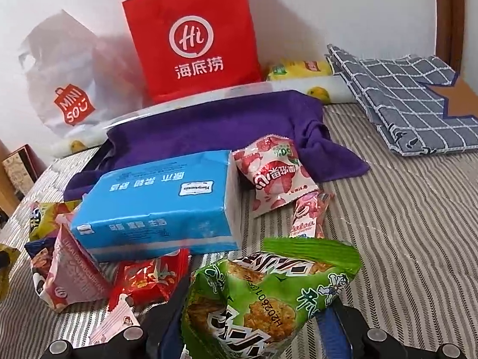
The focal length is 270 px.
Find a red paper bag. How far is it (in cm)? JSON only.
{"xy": [191, 27], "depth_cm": 37.0}
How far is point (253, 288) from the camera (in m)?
0.095
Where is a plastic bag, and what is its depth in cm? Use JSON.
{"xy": [82, 85], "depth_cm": 39.1}
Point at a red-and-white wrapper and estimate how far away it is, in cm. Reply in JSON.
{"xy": [270, 162], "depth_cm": 24.6}
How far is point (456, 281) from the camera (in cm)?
16.4
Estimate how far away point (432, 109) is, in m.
0.323
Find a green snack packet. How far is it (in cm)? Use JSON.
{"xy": [246, 308], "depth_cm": 9.1}
